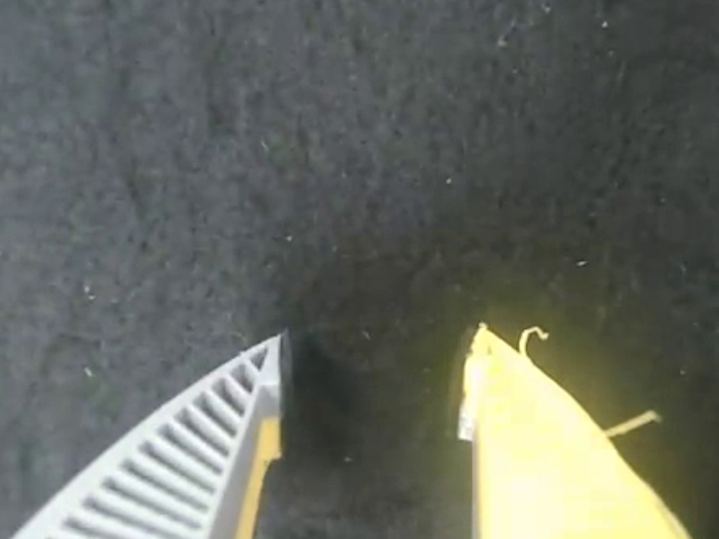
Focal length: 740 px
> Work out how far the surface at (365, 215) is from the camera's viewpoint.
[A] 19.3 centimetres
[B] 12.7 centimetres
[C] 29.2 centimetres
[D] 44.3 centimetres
B
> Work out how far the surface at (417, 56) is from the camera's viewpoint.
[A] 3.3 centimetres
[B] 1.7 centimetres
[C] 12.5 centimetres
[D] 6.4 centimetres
C
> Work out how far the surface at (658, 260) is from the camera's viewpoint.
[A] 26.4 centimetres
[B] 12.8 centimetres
B
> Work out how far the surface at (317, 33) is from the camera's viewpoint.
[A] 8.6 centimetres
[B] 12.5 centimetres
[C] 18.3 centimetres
B
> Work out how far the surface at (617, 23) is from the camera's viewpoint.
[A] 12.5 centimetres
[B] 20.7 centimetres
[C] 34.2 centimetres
A
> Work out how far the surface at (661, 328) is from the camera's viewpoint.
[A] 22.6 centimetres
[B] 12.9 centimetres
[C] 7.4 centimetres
B
